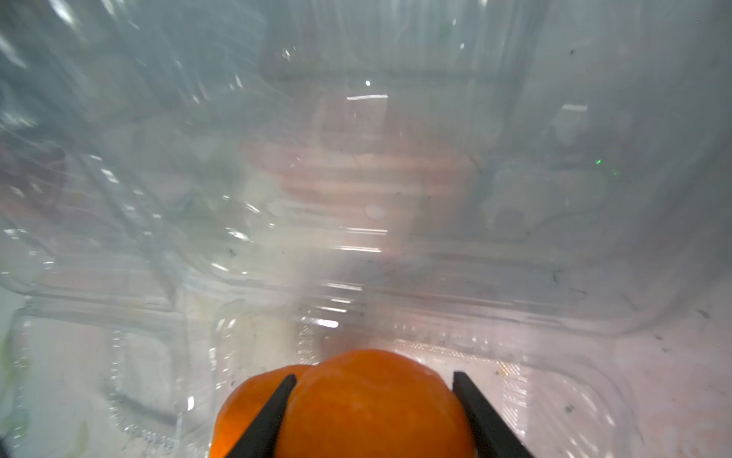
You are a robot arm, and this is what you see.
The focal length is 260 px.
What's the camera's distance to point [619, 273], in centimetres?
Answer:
Approximately 12.3 cm.
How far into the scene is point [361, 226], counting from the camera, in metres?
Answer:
Approximately 0.163 m.
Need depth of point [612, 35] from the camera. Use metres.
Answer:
Approximately 0.128 m.
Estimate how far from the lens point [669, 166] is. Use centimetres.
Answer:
Approximately 12.0 cm.
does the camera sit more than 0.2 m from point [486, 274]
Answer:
No.
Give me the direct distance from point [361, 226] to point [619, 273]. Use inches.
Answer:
Approximately 5.2 in.
